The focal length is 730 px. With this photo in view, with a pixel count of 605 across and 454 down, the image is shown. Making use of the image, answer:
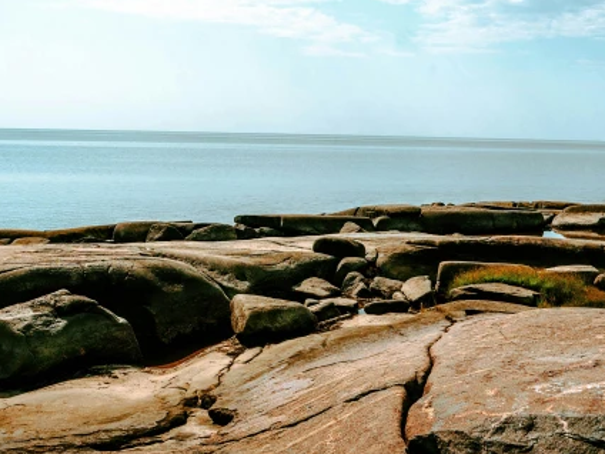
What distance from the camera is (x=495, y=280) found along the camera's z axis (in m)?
8.99

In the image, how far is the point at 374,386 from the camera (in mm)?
4985

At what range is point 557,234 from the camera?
18196 millimetres

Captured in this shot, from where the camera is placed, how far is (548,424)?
153 inches

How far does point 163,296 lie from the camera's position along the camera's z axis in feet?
28.6

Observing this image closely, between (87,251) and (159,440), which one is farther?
(87,251)

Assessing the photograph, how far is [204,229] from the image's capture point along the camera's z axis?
15157mm

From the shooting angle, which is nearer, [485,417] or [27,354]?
[485,417]

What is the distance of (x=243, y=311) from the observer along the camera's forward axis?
8002 millimetres

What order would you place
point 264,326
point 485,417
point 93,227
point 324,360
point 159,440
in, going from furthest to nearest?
point 93,227
point 264,326
point 324,360
point 159,440
point 485,417

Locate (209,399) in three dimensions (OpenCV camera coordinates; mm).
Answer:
(-789, 1444, 6261)

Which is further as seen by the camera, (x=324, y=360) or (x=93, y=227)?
(x=93, y=227)

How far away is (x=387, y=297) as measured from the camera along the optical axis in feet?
32.4

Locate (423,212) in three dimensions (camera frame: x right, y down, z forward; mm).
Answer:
(2999, -379, 18197)

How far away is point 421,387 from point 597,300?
377 cm

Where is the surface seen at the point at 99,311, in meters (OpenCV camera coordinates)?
(-2.16, 0.90, 7.80)

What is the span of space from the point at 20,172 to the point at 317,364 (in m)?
50.9

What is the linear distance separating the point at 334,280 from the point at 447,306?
3443 mm

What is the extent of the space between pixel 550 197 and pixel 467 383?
106 ft

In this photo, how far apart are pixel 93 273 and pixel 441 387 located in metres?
5.33

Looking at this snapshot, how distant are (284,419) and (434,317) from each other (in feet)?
8.88

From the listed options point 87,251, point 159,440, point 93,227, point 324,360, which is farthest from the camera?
point 93,227

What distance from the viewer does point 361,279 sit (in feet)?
34.8
